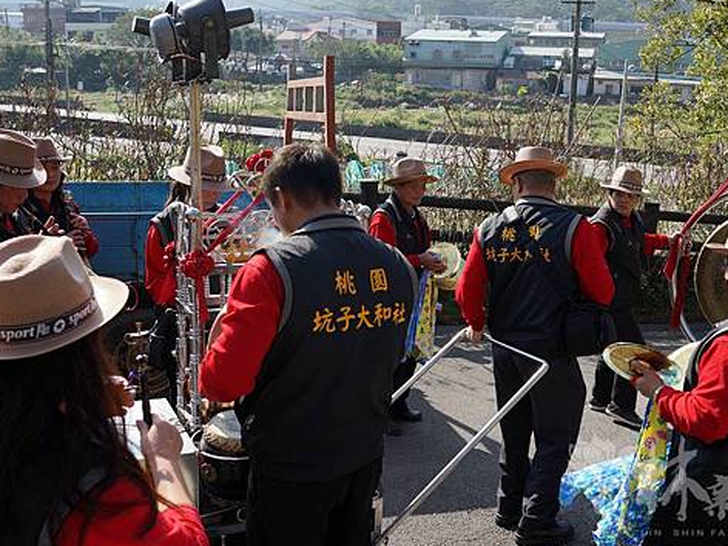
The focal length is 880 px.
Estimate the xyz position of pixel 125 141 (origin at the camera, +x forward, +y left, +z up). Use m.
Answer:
(9.74, 2.61, 1.45)

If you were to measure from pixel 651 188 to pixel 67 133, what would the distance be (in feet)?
22.3

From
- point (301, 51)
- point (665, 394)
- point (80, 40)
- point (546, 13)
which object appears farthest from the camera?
point (546, 13)

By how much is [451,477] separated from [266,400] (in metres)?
2.34

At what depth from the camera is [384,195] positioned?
8.16 meters

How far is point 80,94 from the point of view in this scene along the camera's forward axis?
11709 millimetres

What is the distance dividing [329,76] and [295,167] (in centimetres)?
419

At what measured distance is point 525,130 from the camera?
1014cm

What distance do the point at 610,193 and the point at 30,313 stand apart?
15.5 ft

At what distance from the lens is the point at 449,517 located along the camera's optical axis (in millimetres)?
4386

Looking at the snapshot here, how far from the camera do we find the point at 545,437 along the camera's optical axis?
406 centimetres

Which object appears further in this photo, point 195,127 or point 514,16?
point 514,16

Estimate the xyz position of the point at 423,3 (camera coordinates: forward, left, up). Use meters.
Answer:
(61.20, -4.14, 18.77)

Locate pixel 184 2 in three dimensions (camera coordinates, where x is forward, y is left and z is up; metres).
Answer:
(3.52, 0.72, 1.08)

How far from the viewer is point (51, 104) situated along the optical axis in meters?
9.44

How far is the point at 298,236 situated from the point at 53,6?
67.5ft

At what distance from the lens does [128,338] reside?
13.7 feet

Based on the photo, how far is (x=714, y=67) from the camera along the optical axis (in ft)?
34.2

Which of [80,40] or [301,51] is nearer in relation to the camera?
[80,40]

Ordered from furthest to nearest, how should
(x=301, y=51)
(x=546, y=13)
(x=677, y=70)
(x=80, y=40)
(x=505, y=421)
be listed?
(x=546, y=13) → (x=301, y=51) → (x=80, y=40) → (x=677, y=70) → (x=505, y=421)

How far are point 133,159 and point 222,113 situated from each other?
1.81 meters

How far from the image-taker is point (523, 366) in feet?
13.3
